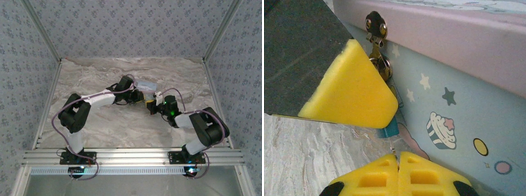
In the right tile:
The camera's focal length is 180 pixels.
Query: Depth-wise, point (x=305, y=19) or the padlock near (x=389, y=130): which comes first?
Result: It looks like point (x=305, y=19) is nearer.
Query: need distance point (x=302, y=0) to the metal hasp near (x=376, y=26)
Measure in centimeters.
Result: My estimate is 3.1 centimeters.
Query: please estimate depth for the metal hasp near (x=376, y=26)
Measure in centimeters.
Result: 8.3 centimeters.
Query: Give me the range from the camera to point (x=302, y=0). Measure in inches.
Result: 2.5 inches or so.
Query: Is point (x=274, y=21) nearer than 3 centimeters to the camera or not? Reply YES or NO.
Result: NO.
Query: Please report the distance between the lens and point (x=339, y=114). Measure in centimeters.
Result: Looks like 6.8 centimeters.
